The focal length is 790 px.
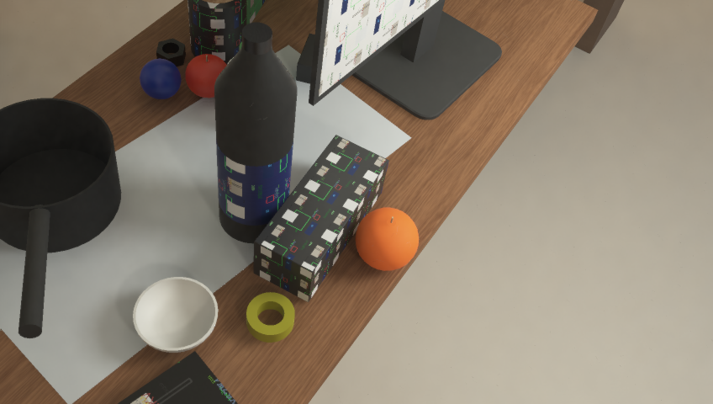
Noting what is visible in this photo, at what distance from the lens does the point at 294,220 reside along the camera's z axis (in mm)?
948

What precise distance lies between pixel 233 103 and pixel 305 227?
194 mm

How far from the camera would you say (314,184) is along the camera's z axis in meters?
0.983

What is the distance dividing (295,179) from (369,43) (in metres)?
0.207

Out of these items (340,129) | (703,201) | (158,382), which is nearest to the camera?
(158,382)

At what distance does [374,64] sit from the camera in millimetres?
1214

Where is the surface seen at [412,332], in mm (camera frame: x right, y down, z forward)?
(139, 322, 1970)

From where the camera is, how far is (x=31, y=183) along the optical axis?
3.335 ft

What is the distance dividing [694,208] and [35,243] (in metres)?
1.983

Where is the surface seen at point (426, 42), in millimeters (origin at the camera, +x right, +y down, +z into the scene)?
(108, -245, 1222)

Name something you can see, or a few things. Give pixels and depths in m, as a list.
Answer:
- monitor (409, 62): 1.225 m
- bowl (175, 314): 0.931 m
- pot (49, 172): 1.030 m
- box (319, 218): 0.954 m

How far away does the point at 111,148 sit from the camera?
3.118ft

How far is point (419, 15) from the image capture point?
3.636 ft

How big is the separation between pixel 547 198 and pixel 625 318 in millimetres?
408

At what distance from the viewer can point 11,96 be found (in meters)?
2.273

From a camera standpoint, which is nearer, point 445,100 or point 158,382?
point 158,382

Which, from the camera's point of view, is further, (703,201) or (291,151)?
(703,201)

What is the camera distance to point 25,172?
102.6 centimetres
